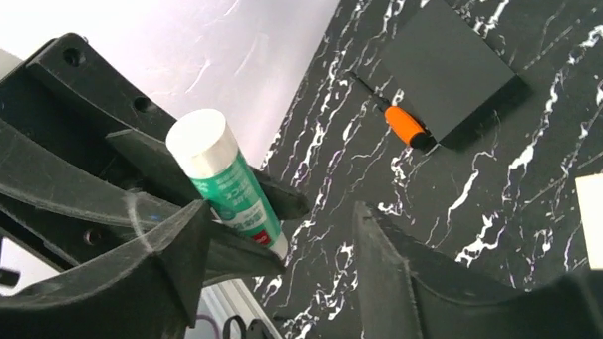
I need the width of the glue stick at pixel (203, 146). Reply in plain English. 18 millimetres
Guess how far the glue stick at pixel (203, 146) is from the lens. Reply in plain English. It's about 130 millimetres away.
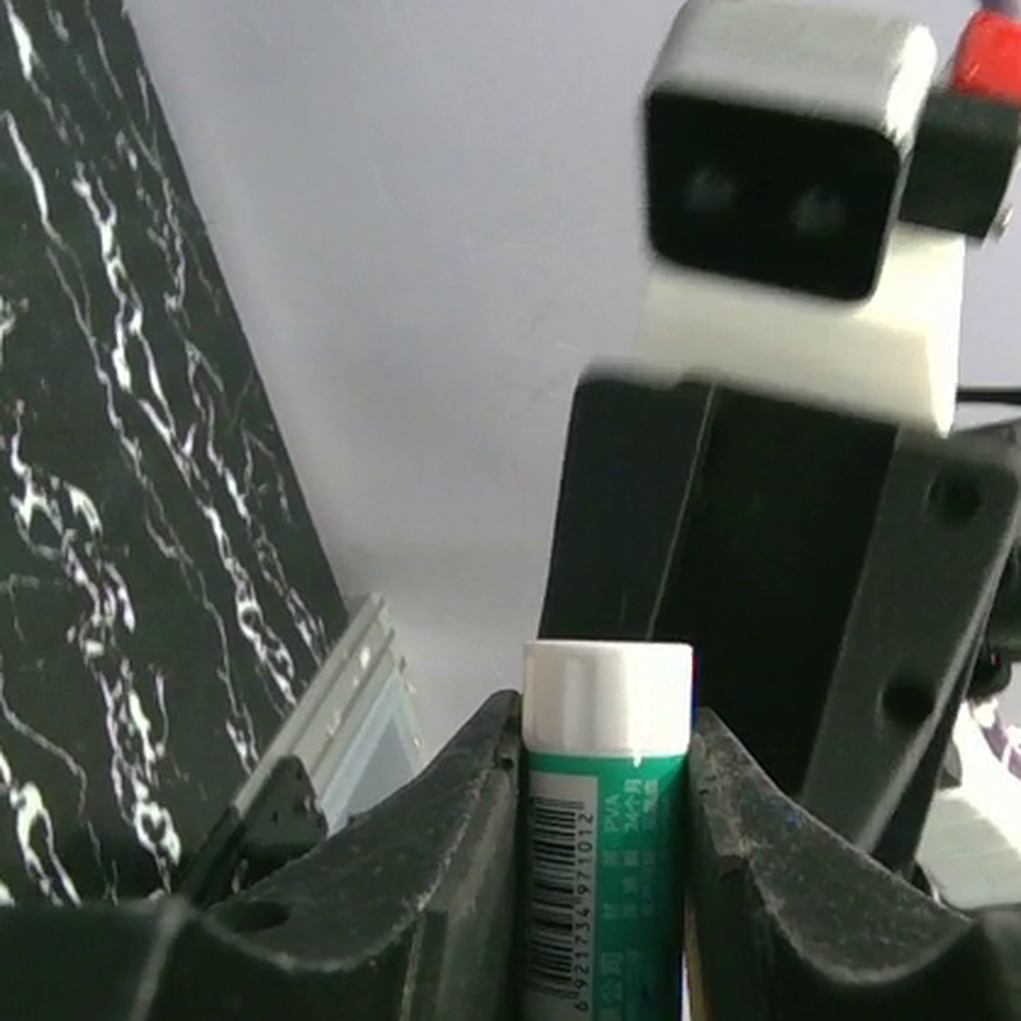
I need the width of the small white cap at pixel (605, 688). Reply in plain English. 12 millimetres
Guess how far the small white cap at pixel (605, 688) is from the lens. Reply in plain English. It's about 114 millimetres away.
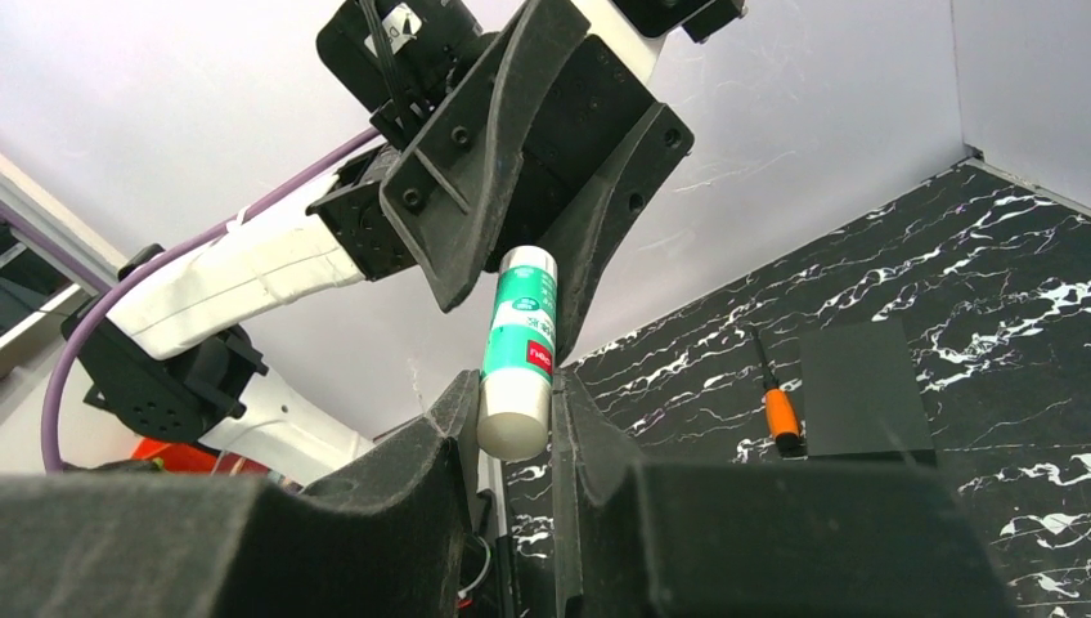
Guess how far the glue stick at pixel (516, 372) is from the lens. Reply in plain English. It's about 136 millimetres away.
